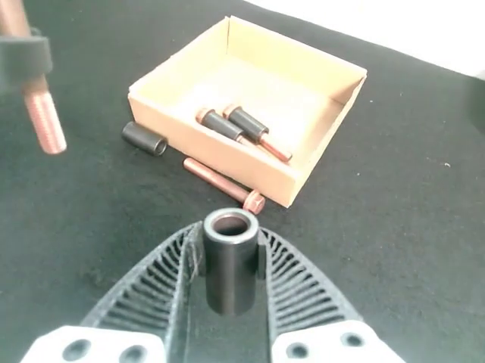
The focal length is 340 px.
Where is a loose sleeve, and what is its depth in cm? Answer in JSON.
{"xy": [145, 138], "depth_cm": 28.3}
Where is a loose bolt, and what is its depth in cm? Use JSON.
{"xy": [220, 182], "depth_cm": 27.0}
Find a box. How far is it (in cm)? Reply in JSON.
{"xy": [228, 162], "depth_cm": 26.7}
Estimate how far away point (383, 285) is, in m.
0.239
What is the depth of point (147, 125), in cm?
29.2
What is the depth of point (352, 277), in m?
0.241
